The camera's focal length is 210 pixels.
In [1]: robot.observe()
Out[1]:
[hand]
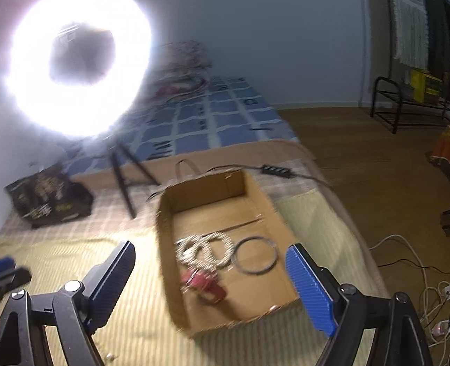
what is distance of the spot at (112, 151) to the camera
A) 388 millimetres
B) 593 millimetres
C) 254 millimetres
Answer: A
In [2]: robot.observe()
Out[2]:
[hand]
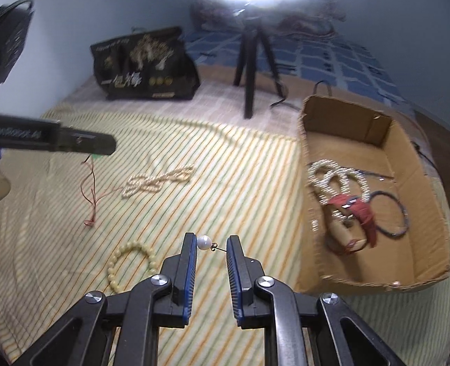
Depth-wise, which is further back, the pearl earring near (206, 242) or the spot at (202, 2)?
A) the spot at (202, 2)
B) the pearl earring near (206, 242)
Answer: A
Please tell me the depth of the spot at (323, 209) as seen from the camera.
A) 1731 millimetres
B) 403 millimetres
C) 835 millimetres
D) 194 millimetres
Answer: D
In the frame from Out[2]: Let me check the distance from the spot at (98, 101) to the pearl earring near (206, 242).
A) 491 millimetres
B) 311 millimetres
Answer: A
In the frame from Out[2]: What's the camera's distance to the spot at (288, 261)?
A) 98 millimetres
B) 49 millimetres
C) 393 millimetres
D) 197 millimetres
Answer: D
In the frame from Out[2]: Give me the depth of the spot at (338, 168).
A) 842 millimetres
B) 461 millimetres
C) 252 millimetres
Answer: C
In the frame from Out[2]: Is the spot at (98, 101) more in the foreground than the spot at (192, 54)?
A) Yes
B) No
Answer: A
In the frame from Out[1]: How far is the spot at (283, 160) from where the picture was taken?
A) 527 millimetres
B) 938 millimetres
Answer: A
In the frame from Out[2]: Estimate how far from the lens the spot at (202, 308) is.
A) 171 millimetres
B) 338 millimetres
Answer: A
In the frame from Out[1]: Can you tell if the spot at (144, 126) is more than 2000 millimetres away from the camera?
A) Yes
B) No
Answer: B
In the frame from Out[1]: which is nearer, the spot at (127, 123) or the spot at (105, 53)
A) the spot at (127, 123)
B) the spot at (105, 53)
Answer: B
